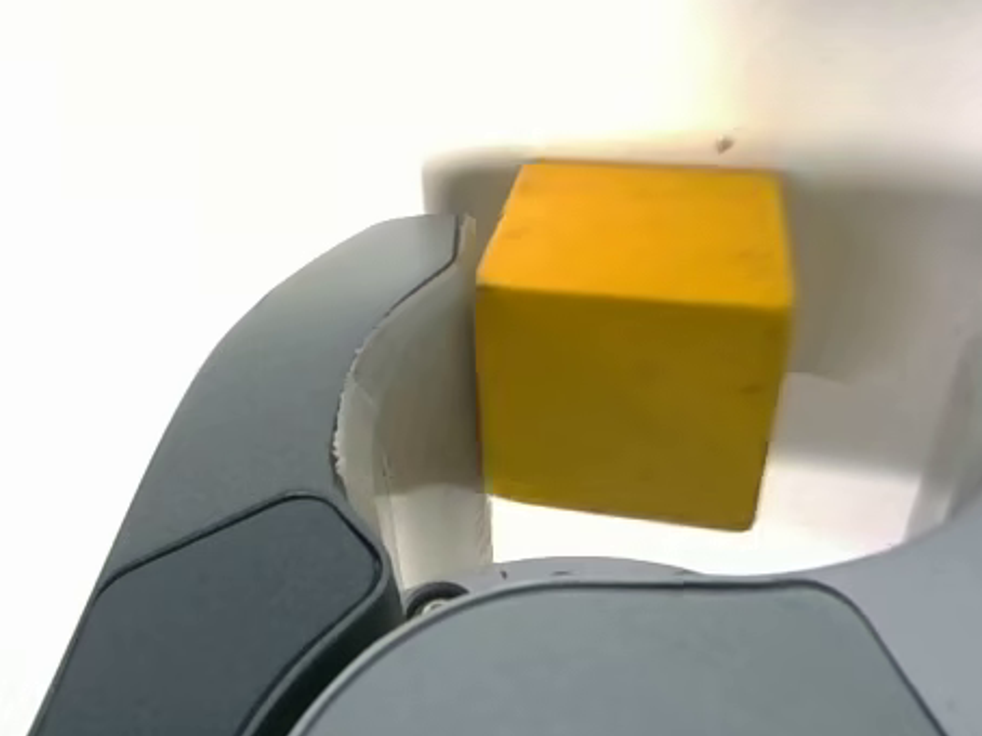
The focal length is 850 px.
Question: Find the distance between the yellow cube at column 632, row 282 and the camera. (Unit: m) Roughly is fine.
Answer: About 0.10 metres from the camera.

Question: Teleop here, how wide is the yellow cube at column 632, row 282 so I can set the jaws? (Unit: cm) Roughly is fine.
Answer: roughly 4 centimetres

